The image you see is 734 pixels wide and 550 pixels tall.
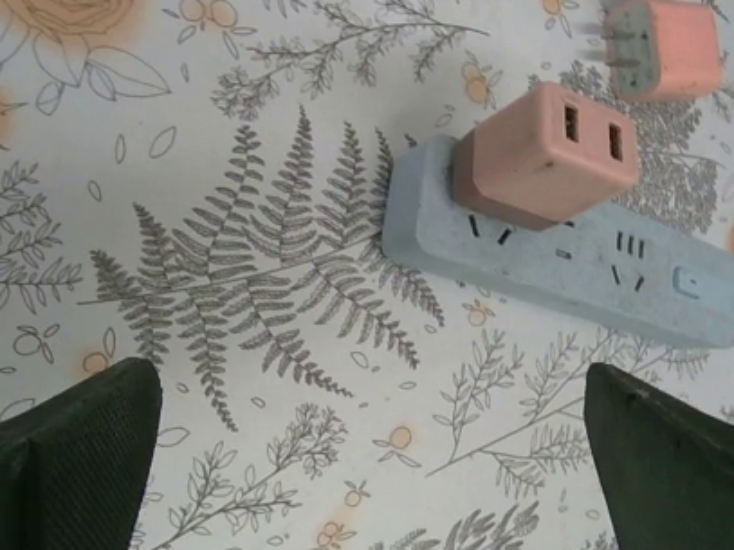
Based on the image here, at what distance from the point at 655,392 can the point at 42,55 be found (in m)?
0.191

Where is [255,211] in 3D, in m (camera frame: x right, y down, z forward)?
(-0.038, -0.021, 0.238)

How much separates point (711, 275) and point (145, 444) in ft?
0.845

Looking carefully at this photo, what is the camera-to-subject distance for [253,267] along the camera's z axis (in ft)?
0.775

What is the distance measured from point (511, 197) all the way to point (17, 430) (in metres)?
0.165

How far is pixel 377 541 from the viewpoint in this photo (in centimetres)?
25.1

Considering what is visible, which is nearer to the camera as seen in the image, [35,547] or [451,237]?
[35,547]

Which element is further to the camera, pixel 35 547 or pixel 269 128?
pixel 269 128

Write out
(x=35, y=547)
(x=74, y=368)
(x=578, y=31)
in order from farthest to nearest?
(x=578, y=31) > (x=74, y=368) > (x=35, y=547)

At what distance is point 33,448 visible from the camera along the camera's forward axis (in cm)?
9.5

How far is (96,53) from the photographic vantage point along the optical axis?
0.216 metres

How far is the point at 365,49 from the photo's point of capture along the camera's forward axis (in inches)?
10.36

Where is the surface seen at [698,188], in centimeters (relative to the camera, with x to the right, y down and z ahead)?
(16.5, -4.3, 35.0)

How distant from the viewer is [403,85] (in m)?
0.270

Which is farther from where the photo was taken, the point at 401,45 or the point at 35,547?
the point at 401,45

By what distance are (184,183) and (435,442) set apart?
0.131 m

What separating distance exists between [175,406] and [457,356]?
0.109m

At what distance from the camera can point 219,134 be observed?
0.766 ft

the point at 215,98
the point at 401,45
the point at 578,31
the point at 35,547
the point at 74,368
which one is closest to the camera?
the point at 35,547

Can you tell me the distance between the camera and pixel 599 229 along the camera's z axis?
0.276 meters

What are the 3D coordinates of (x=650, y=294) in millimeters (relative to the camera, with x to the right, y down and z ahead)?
(115, 8, 286)

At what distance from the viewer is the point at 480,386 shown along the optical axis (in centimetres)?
27.8

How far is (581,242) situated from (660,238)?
0.046m
